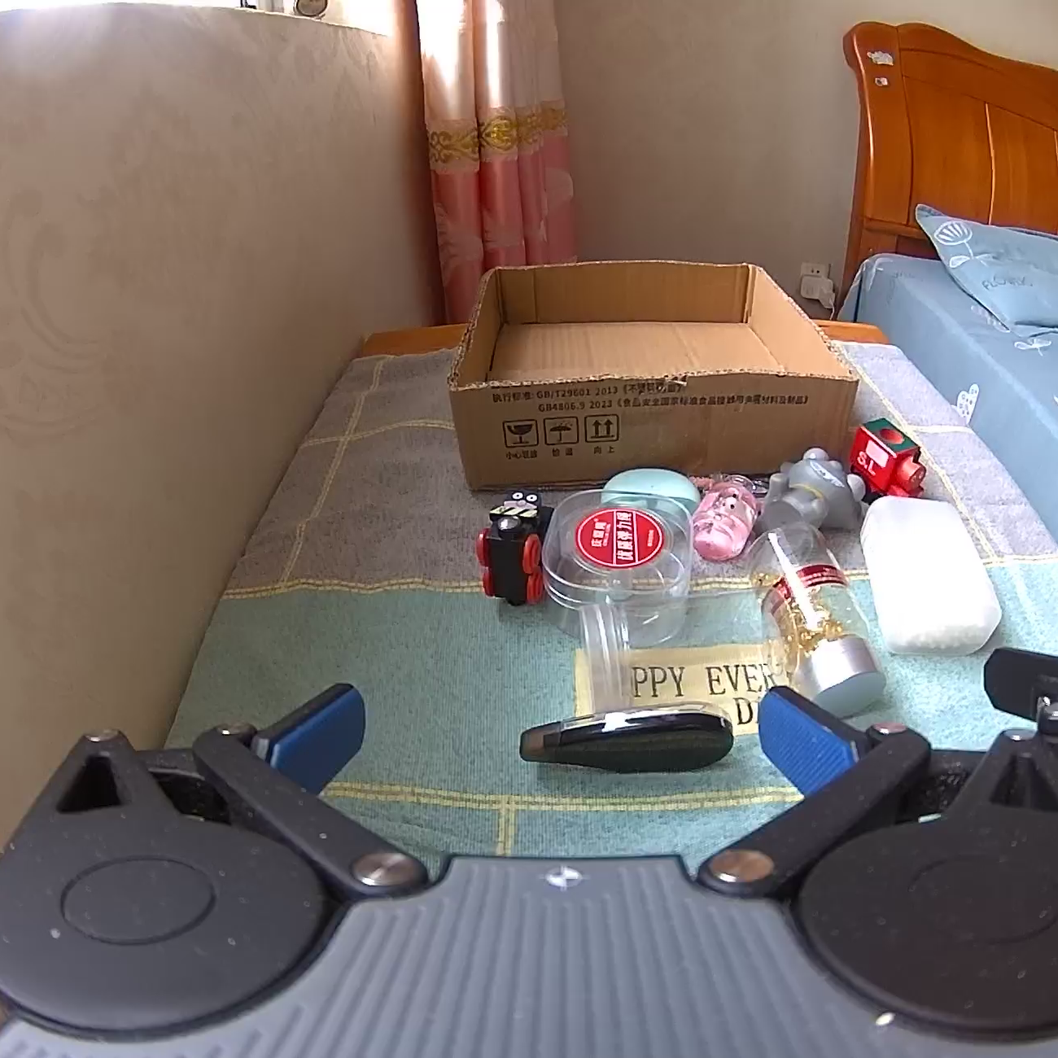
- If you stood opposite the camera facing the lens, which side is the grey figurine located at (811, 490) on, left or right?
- left
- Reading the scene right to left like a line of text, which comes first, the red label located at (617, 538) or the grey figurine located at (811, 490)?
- the grey figurine
